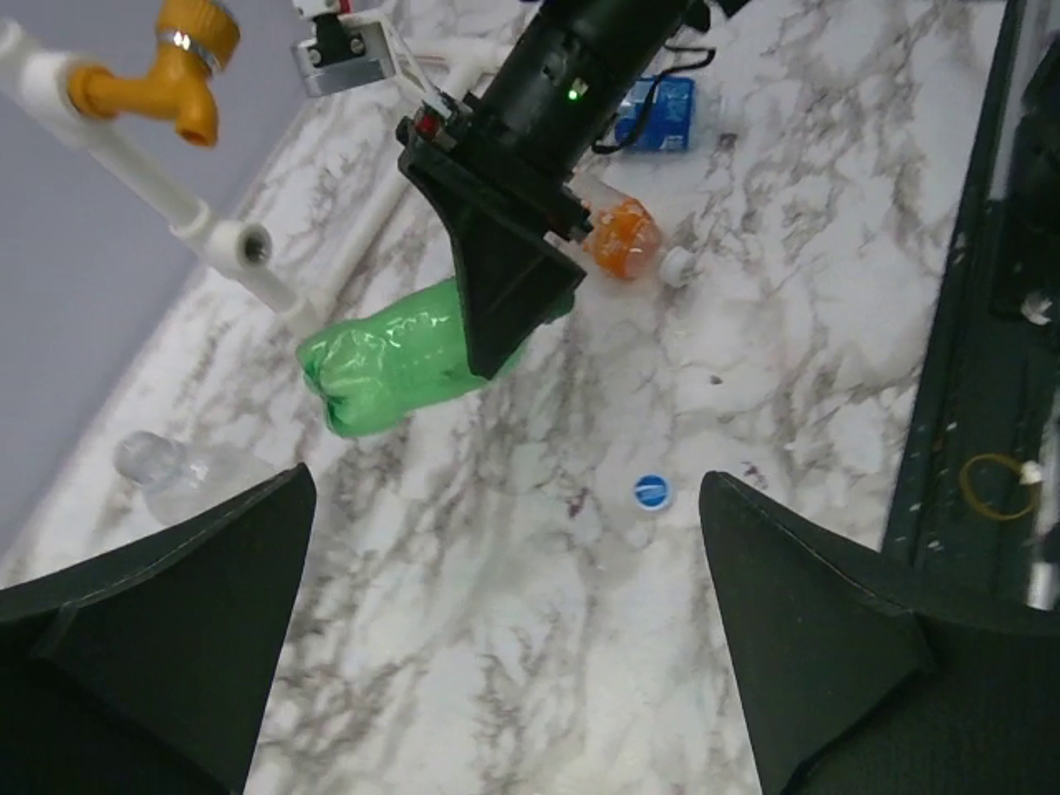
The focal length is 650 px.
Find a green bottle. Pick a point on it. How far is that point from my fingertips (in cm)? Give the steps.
Where the fingertips would meet: at (506, 488), depth ≈ 14.9 cm
Green bottle: at (385, 365), depth ≈ 34.0 cm
Ahead = object depth - fingertip depth = 34.0 - 14.9 = 19.1 cm
Right of the fingertips ≈ -7.2 cm
Down from the fingertips ≈ -4.0 cm
Total distance = √(ahead² + right² + down²) = √(19.1² + (-7.2)² + (-4.0)²) = 20.8 cm
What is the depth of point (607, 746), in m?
0.428
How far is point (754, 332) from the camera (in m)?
0.526
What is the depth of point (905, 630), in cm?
6.8
